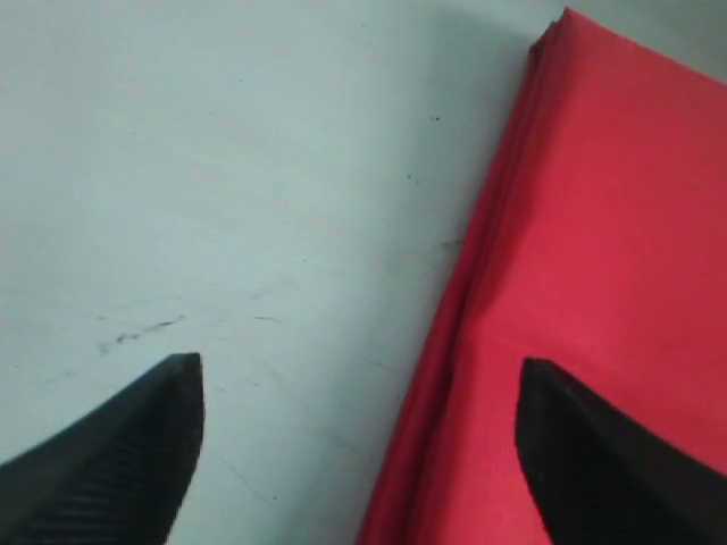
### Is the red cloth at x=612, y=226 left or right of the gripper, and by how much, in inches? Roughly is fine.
right: 4 in

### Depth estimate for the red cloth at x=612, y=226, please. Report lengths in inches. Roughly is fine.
8 in

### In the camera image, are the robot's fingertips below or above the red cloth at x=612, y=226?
below

